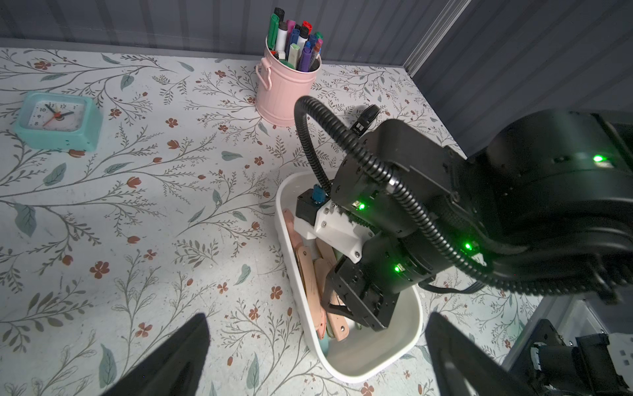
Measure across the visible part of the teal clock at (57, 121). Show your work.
Real size ~ 6.7 cm
Opposite edges: (55, 149), (61, 94)
Apparent size = sqrt((61 - 55)**2 + (149 - 94)**2) = 55 px
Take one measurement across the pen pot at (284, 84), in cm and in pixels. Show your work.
Real size ~ 8.7 cm
Opposite edges: (258, 78), (308, 94)
Apparent size = sqrt((308 - 258)**2 + (94 - 78)**2) = 52 px
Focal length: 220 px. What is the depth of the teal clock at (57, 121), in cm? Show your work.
Depth = focal length * real size / apparent size = 220 * 6.7 / 55 = 26.8 cm
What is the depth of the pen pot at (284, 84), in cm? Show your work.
Depth = focal length * real size / apparent size = 220 * 8.7 / 52 = 36.8 cm
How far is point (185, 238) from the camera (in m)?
0.287
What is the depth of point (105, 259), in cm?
24.8
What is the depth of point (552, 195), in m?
0.114
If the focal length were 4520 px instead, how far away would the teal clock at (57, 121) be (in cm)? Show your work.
Depth = focal length * real size / apparent size = 4520 * 6.7 / 55 = 550.6 cm
